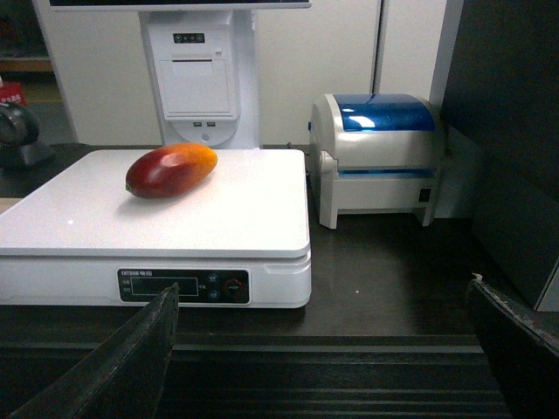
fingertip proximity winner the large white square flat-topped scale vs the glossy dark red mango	The large white square flat-topped scale.
